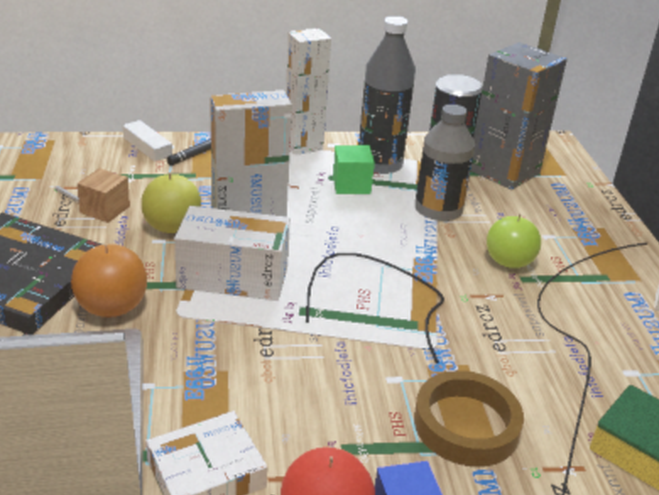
At what distance from the camera does the box seen at (232,252) appear?
A: 290.2cm
B: 90.8cm
C: 162.3cm
D: 50.8cm
=> B
i need the depth for the spot at pixel (509,53)
A: 112.7cm
B: 215.2cm
=> A
What's the camera's distance to the spot at pixel (301,36)?
A: 196.7cm
B: 340.6cm
C: 113.6cm
=> C
Determine the distance from the box seen at (232,252) to the spot at pixel (301,36).
A: 17.8cm
B: 38.2cm
C: 3.9cm
D: 8.3cm
=> B
How far is the spot at pixel (76,41) from where the picture was taken?
A: 1276.6cm
B: 138.9cm
C: 609.5cm
D: 291.0cm
=> B
